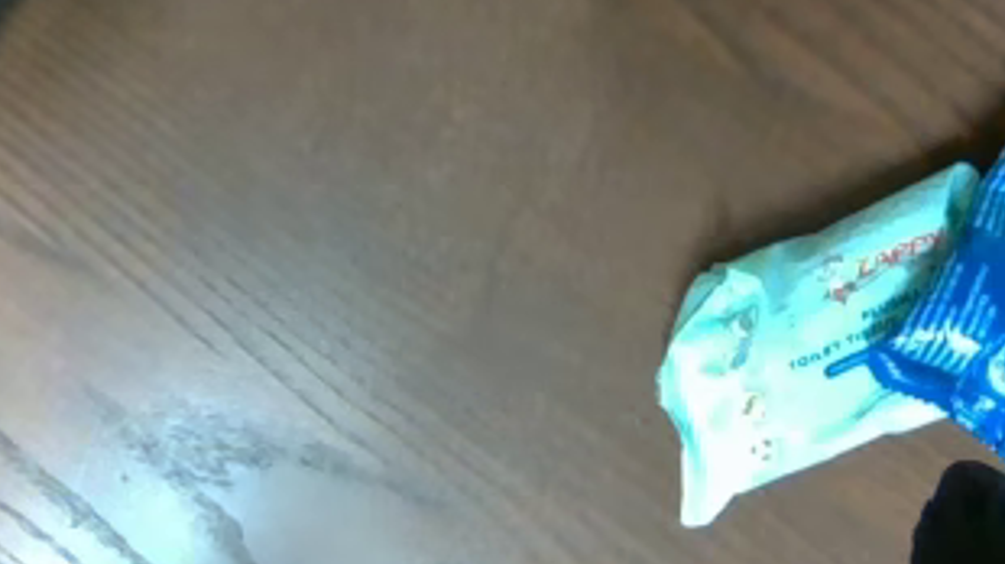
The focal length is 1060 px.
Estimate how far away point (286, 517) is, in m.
0.37
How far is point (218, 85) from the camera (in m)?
0.38
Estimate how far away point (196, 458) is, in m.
0.37
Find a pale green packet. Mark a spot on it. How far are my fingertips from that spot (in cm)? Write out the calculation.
Where the fingertips would meet: at (398, 521), depth: about 9.5 cm
Pale green packet: at (786, 309), depth: about 33.2 cm
Forward = object depth - fingertip depth = 33.2 - 9.5 = 23.7 cm
Right of the fingertips: about 12.0 cm
Down from the fingertips: about 1.7 cm
Straight-line distance = sqrt(forward^2 + right^2 + down^2) = sqrt(23.7^2 + 12.0^2 + 1.7^2) = 26.6 cm
